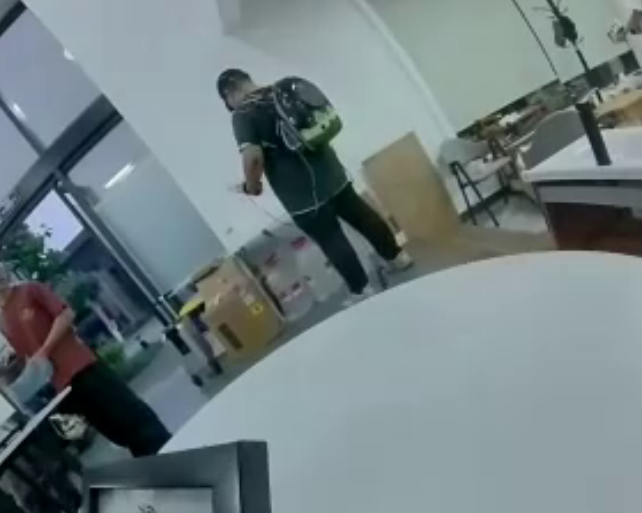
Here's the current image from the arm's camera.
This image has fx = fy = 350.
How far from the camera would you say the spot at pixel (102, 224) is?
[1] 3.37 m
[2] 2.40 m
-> [1]
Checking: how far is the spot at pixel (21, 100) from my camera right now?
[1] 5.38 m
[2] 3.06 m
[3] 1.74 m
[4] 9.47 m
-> [2]
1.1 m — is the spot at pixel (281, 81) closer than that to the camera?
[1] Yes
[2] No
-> [2]
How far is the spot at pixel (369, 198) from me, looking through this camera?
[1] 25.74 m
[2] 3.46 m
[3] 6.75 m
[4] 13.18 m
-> [2]
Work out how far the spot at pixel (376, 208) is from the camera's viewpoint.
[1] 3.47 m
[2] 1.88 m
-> [1]
